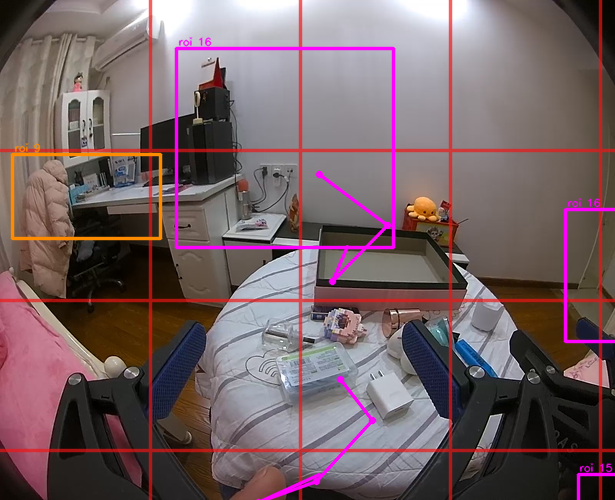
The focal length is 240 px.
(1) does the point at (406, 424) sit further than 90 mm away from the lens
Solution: Yes
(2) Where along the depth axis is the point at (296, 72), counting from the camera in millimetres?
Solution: About 1163 mm
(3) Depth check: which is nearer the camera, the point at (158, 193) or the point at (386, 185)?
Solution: The point at (158, 193)
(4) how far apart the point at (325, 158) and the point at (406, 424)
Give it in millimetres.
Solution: About 1446 mm
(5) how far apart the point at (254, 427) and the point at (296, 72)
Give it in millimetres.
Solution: About 1639 mm
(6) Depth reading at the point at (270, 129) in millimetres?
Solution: About 1366 mm
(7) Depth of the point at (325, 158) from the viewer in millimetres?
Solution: About 1405 mm
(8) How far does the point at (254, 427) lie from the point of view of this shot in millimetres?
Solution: About 209 mm
